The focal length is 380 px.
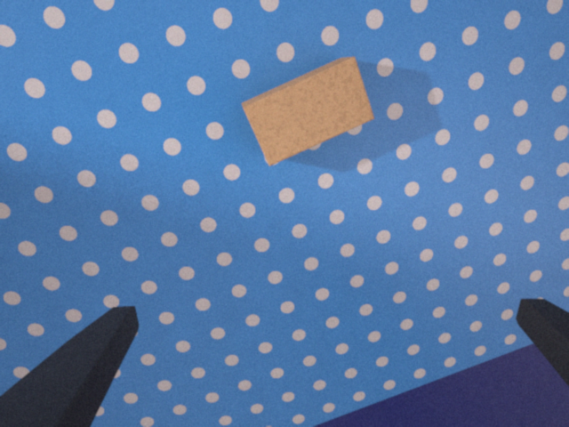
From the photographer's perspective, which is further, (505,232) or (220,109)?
(505,232)

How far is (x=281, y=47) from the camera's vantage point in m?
0.205

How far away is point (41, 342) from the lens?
0.813 ft

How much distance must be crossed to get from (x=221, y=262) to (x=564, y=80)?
239mm

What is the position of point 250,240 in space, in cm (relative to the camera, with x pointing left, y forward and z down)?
(2.2, 24.2, 1.7)

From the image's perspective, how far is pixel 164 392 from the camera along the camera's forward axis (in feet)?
0.904

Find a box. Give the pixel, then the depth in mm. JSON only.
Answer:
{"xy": [308, 109], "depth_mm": 192}

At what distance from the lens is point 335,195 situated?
23.9 centimetres

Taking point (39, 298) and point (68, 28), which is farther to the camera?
point (39, 298)

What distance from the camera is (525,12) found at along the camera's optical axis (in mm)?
216

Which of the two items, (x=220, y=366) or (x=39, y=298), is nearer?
(x=39, y=298)

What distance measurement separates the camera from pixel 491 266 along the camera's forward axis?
0.904 feet

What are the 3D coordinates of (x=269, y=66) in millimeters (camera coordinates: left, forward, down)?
(8, 207, -80)

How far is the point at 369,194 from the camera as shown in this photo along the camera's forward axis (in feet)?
0.795

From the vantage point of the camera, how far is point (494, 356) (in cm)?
30.8

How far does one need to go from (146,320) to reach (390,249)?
17.0 cm

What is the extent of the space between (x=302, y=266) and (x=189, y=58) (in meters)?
0.142

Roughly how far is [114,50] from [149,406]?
0.239m
